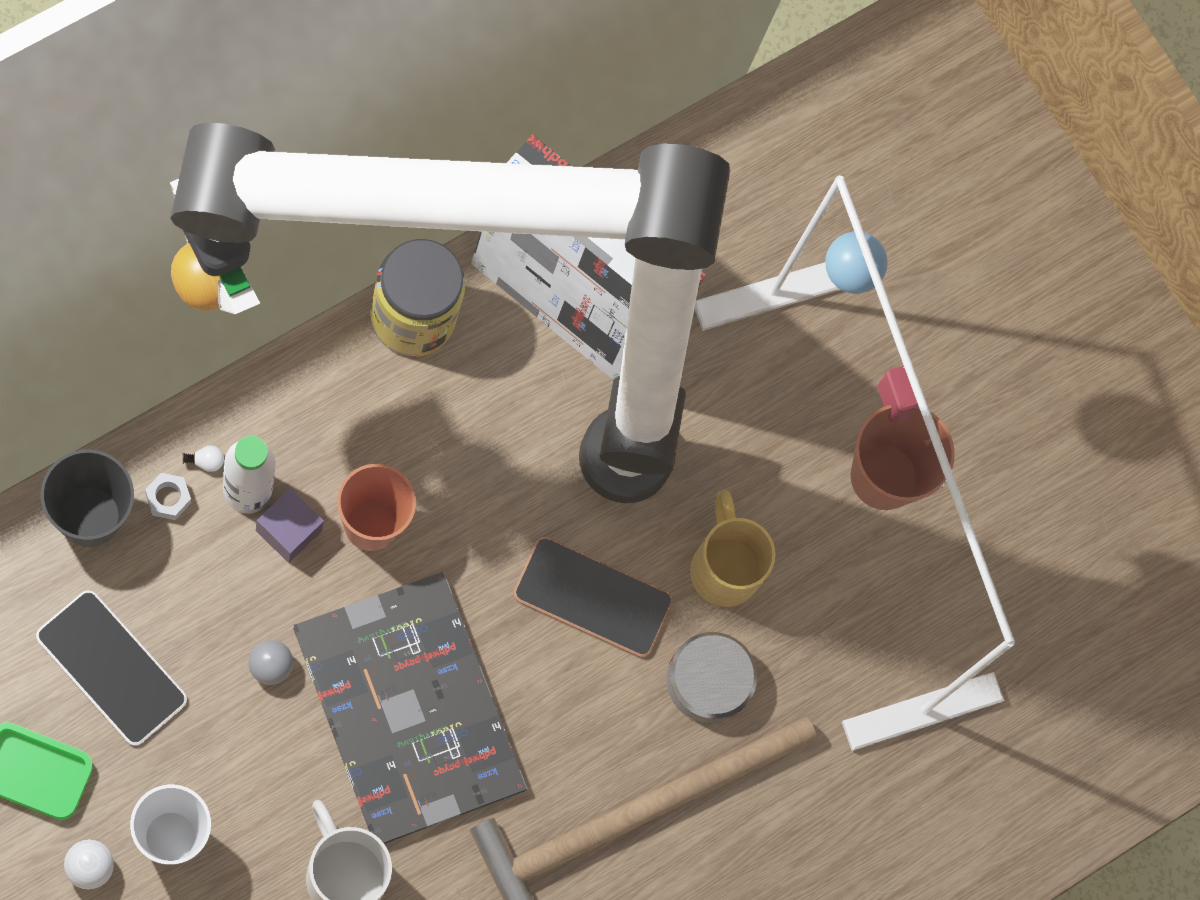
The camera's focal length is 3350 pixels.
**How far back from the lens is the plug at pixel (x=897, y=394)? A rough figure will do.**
10 ft

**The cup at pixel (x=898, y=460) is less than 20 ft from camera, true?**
yes

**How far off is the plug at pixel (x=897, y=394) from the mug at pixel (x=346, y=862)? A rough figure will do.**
2 ft

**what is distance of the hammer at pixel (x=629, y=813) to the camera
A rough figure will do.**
10 ft

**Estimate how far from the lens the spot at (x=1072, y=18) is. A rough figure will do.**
11 ft

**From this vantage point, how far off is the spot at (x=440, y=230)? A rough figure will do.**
13 ft

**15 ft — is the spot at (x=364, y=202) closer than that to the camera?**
yes

